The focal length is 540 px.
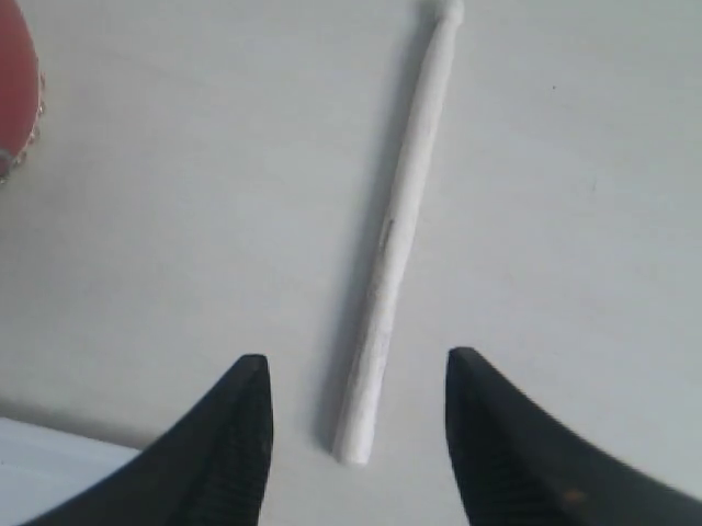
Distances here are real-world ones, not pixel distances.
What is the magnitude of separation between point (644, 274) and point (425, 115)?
4.88 inches

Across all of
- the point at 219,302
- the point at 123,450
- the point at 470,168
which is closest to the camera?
the point at 123,450

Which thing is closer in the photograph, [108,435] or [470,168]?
[108,435]

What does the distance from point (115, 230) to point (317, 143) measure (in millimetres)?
98

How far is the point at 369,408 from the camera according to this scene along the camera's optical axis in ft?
0.733

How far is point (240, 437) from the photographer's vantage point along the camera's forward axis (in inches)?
3.54

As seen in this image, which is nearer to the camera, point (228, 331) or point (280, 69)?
point (228, 331)

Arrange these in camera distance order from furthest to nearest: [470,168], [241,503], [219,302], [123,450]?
[470,168]
[219,302]
[123,450]
[241,503]

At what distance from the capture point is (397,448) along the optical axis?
220mm

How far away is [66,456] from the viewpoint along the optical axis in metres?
0.209

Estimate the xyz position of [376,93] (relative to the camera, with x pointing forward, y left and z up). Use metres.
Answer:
(0.265, -0.013, 0.073)

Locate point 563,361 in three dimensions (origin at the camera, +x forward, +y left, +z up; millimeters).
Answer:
(234, -92, -51)

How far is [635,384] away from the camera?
23.3cm

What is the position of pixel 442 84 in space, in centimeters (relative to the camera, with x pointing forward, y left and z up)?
(26.8, -4.6, 7.8)

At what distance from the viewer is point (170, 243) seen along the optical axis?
238mm

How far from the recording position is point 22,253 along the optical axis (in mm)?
234

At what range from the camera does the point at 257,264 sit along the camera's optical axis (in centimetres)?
23.8

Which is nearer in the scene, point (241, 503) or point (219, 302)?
point (241, 503)

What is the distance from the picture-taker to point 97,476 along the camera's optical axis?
0.685 feet

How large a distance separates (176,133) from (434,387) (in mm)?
164

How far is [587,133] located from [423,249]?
0.102m

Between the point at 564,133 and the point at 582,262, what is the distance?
6.5 cm

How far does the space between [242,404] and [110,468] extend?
14.8cm
